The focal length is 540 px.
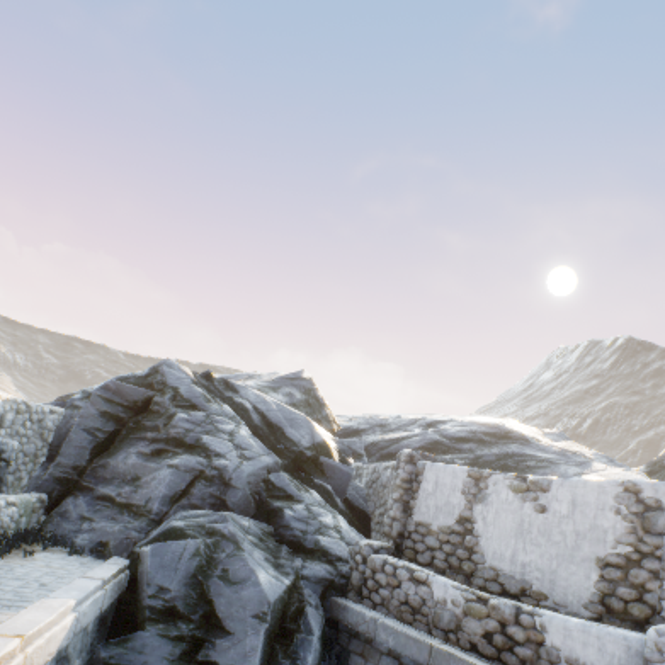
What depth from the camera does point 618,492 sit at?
7441mm

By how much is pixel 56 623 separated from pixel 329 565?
17.9 ft

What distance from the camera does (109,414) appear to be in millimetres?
13861

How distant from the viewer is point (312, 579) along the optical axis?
10.4 metres

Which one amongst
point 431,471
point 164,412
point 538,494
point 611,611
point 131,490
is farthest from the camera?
point 164,412

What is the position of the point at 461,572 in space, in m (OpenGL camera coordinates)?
(2.40, -4.52, -9.36)

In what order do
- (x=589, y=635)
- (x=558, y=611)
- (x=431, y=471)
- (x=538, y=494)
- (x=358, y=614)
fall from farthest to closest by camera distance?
(x=431, y=471), (x=358, y=614), (x=538, y=494), (x=558, y=611), (x=589, y=635)

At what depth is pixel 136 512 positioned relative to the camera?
38.1 feet

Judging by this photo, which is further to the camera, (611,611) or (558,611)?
(558,611)

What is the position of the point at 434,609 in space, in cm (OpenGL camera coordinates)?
(171, -473, -845)

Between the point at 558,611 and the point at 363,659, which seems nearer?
the point at 558,611

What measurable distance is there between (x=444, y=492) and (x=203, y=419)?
6.03m

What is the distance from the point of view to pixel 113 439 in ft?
45.8

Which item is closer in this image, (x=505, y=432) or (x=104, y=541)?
(x=104, y=541)

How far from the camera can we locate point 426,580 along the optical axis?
29.0 ft

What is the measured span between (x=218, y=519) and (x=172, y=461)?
6.41 ft

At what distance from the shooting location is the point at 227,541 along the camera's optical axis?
1019 centimetres

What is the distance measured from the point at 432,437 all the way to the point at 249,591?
13.3 m

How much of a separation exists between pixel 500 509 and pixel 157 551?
6.17 meters

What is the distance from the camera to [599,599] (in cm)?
709

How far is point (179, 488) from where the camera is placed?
451 inches

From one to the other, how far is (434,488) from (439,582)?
2.34m

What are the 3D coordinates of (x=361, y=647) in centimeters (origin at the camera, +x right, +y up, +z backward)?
(52, -588, -932)
